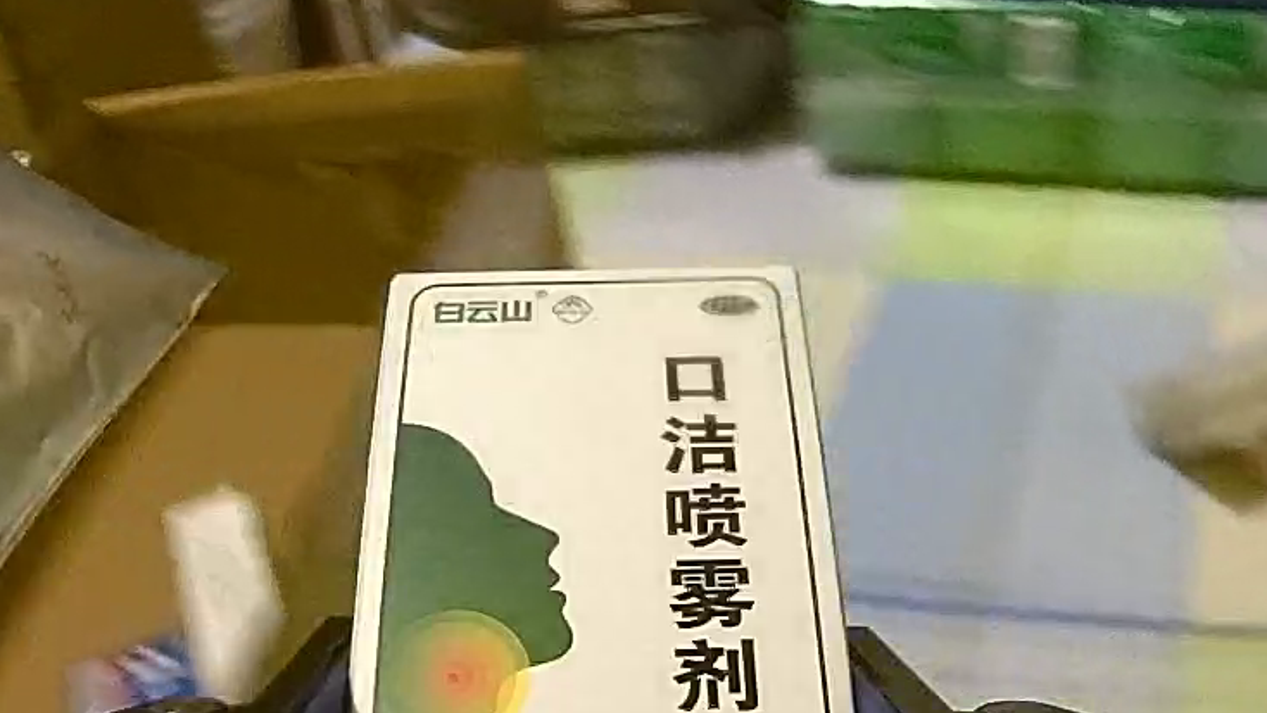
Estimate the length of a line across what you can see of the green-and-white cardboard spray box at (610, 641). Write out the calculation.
Real size ≈ 5.0 cm
Edge pixels: (356, 627), (845, 655)
Size in pixels = sqrt((845 - 356)^2 + (655 - 627)^2) = 490 px
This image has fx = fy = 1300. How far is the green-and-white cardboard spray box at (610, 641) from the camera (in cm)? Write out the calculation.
Depth = focal length * real size / size in pixels = 1300 * 5.0 / 490 = 13.3 cm
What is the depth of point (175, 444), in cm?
55.6
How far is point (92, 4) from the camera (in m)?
1.303
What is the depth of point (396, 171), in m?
0.542
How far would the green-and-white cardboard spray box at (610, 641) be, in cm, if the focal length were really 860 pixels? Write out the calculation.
Depth = focal length * real size / size in pixels = 860 * 5.0 / 490 = 8.8 cm
